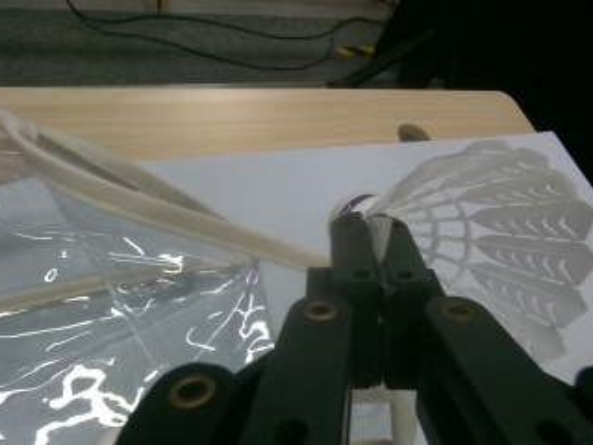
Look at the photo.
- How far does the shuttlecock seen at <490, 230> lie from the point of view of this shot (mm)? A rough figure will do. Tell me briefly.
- About 158 millimetres from the camera.
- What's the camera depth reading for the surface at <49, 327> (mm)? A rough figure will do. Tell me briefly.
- 269 millimetres or so.
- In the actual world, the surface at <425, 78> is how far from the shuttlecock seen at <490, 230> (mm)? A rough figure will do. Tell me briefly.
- It's about 1519 millimetres.
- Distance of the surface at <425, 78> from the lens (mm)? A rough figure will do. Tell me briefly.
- Estimated at 1509 millimetres.
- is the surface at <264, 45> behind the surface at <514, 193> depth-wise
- yes
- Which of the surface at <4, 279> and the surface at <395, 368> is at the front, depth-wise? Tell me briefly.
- Pretty sure it's the surface at <395, 368>.
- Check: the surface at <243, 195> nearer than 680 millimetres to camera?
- yes
